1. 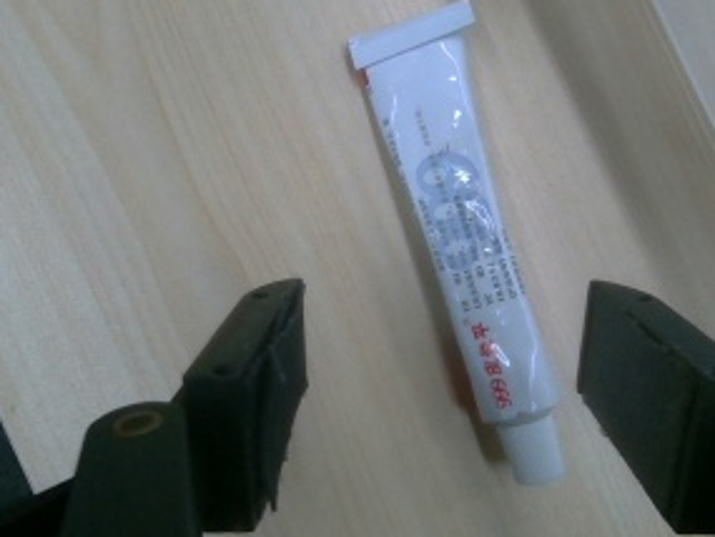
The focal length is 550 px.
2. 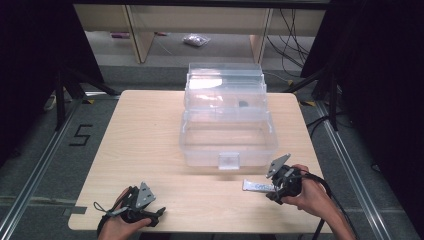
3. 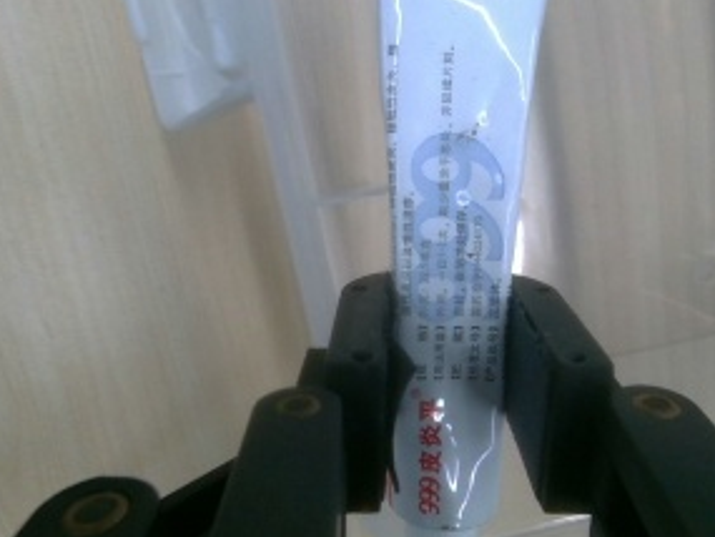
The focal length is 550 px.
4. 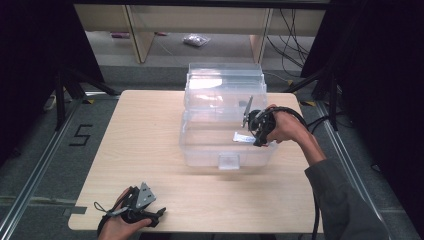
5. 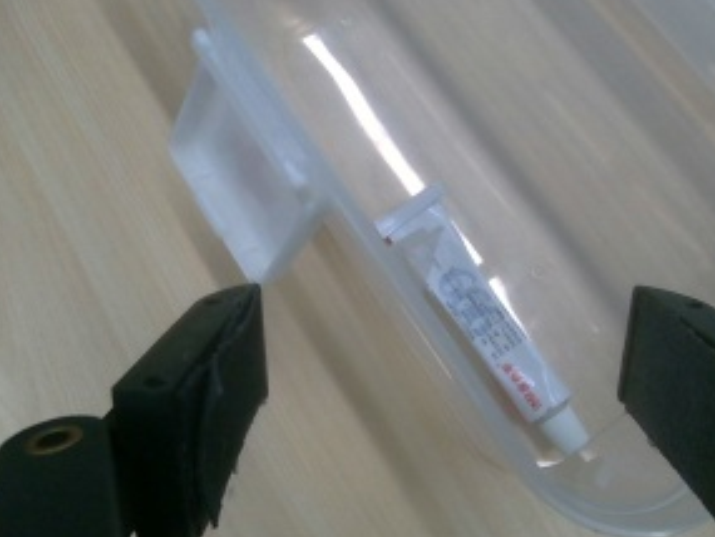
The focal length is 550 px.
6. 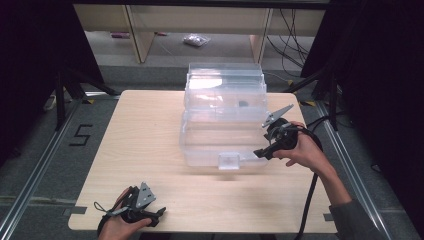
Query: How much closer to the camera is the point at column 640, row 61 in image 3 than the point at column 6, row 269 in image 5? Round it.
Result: 2 inches
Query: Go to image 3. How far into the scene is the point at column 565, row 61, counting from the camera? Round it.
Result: approximately 8 inches
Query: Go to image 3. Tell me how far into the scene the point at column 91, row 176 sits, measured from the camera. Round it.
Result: approximately 8 inches
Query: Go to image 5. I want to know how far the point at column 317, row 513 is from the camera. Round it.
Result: approximately 9 inches
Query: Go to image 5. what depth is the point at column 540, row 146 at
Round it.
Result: approximately 10 inches
